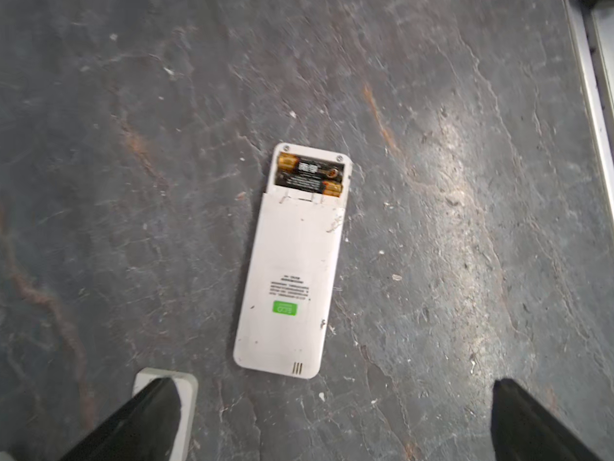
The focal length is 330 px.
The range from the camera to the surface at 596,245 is two hundred seventeen millimetres.
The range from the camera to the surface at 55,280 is two hundred thirty-five millimetres.
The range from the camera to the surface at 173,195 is two hundred thirty-five millimetres.
